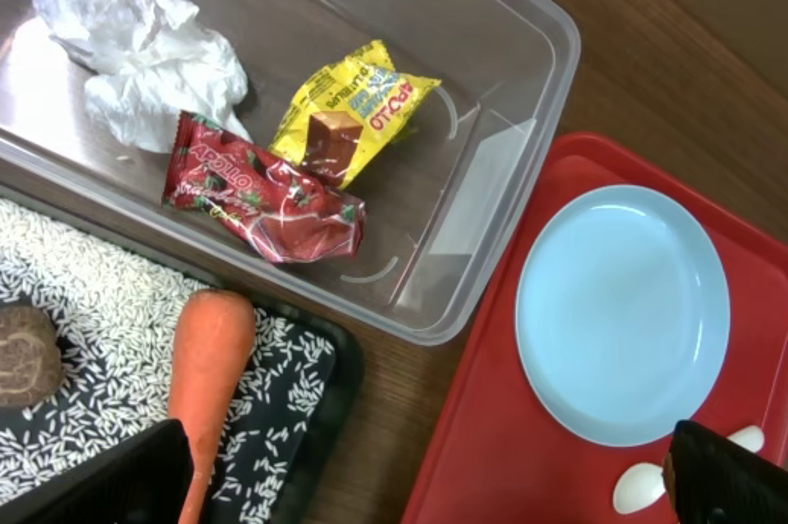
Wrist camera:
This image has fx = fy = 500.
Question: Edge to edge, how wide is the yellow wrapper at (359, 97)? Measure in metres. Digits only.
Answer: 0.054

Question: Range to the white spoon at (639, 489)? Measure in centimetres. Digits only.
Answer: 35.7

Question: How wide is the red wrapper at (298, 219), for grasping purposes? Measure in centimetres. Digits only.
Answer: 4.8

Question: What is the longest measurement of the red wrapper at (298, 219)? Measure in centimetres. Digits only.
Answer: 10.6

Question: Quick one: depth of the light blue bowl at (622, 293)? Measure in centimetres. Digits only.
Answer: 37.1

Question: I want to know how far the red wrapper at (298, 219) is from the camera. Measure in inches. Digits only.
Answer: 10.3

